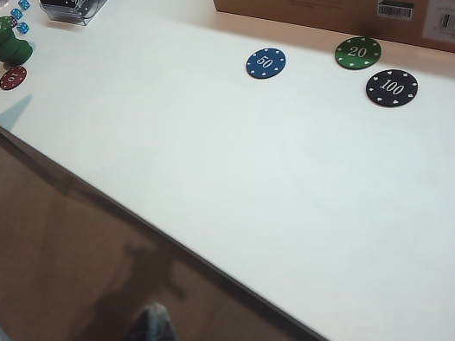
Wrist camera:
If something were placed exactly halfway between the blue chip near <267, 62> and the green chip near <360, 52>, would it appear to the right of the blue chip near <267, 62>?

yes

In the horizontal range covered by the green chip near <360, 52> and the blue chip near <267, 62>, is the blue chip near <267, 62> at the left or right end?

left

